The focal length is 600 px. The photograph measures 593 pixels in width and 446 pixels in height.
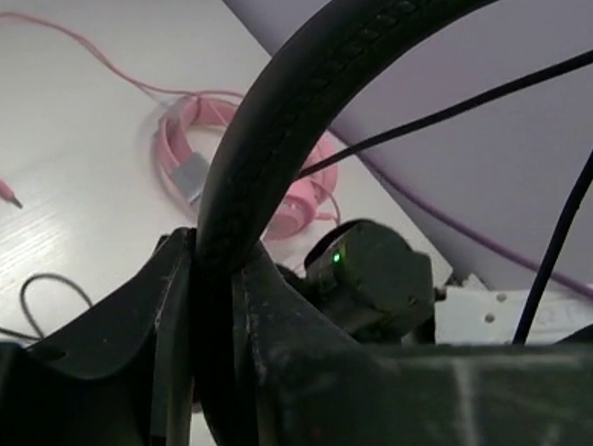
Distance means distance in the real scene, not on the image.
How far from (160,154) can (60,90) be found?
13.5 cm

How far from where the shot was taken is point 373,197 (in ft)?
2.844

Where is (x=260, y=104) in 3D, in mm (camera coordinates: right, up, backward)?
(-7, 22, -107)

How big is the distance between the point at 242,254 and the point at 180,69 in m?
0.702

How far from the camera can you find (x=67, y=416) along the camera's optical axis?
1.84 inches

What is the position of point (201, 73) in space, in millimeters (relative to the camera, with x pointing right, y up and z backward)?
(-129, 202, -786)

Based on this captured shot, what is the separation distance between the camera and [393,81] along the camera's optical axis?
81.9 cm

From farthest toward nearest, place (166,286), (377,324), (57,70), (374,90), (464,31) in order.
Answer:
(374,90)
(464,31)
(57,70)
(377,324)
(166,286)

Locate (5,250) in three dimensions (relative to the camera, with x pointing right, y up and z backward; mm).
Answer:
(-273, -26, -537)

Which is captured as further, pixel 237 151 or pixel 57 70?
pixel 57 70

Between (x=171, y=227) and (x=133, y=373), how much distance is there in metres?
0.602

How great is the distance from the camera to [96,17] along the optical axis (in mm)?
724

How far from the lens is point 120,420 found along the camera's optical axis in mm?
55

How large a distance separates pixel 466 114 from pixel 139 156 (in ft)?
1.391

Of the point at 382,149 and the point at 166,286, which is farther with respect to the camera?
the point at 382,149

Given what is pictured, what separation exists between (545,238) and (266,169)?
30.98 inches

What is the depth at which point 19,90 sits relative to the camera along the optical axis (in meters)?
0.617

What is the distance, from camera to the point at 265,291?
10.1 cm

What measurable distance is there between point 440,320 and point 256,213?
34.5 centimetres

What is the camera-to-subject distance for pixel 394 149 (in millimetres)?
872

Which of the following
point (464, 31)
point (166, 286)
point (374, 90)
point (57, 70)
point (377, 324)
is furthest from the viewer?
point (374, 90)

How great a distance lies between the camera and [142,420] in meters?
0.066
